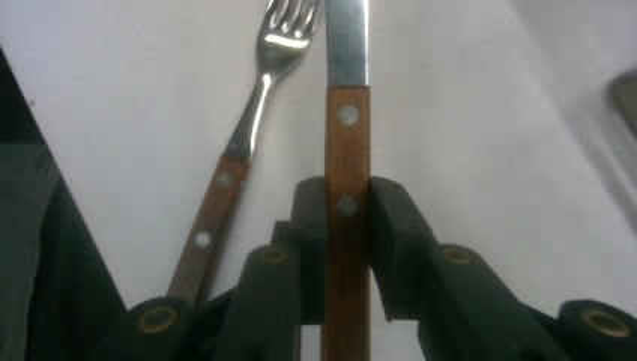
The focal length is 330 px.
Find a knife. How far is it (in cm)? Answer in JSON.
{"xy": [346, 324], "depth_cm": 8.6}
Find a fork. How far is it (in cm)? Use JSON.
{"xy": [289, 26], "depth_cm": 15.6}
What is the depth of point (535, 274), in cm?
14.7
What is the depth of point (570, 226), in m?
0.148
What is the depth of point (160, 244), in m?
0.147
